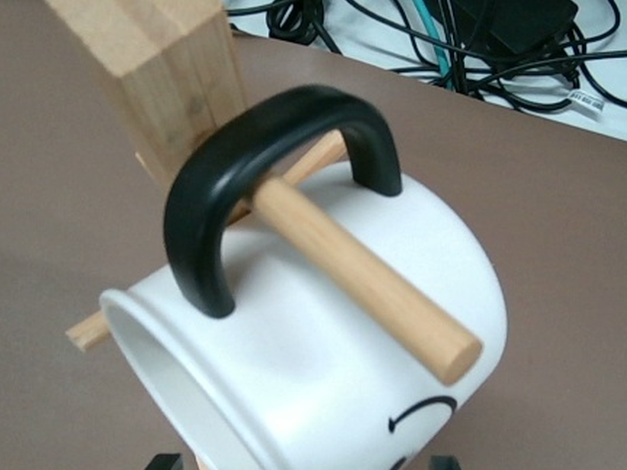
**Question:** If you measured straight from the spot at pixel column 340, row 157 to the spot at pixel column 305, row 379 with a ruler, what would you get?
1: 0.04 m 2: 0.06 m 3: 0.11 m
**Answer:** 3

**Question:** Depth order question: does the spot at pixel column 305, row 379 come after the spot at pixel column 70, row 258 going away from the camera?
1: Yes 2: No
**Answer:** 2

**Question:** What's the depth to the spot at pixel column 489, row 237?
1: 0.26 m 2: 1.41 m 3: 0.45 m 4: 0.80 m
**Answer:** 3

**Question:** Could you estimate how far the spot at pixel column 365, row 370 is from the camera?
1: 0.13 m 2: 0.06 m
**Answer:** 1

**Question:** How far away does the spot at pixel column 280, row 28 sit from the point where this was shot?
1: 0.82 m 2: 0.53 m
**Answer:** 2

**Question:** farther from camera: the spot at pixel column 340, row 157 than the spot at pixel column 463, row 343?
1: Yes 2: No
**Answer:** 1

**Question:** What is the distance between the spot at pixel column 70, row 258 and the spot at pixel column 463, row 343, measured point to point?
1: 0.26 m 2: 0.43 m 3: 0.16 m 4: 0.71 m
**Answer:** 2

